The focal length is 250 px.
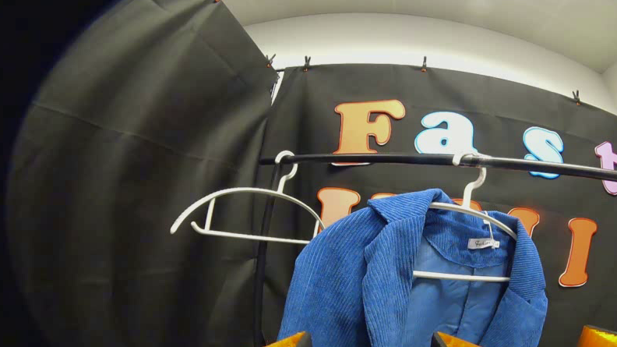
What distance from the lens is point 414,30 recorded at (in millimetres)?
1027

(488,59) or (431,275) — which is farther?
(488,59)

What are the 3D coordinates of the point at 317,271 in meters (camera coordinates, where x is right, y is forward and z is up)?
(0.005, 0.224, -0.106)

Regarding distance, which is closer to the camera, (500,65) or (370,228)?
(370,228)

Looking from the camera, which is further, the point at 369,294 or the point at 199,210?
the point at 199,210

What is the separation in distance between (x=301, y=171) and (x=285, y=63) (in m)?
0.686

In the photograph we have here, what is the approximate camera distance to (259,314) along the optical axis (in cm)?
42.5

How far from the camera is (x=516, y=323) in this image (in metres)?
0.191

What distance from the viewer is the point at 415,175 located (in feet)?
2.573

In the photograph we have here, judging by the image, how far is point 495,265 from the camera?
0.261 m

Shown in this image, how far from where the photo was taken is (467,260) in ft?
0.891

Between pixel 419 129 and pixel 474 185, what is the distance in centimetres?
61.4

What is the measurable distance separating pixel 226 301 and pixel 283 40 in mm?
1428

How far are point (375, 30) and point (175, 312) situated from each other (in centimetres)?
161.9

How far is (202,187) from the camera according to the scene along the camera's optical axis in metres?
0.769

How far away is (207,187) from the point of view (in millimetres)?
787

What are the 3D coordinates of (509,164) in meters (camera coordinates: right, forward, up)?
(0.260, 0.251, 0.027)
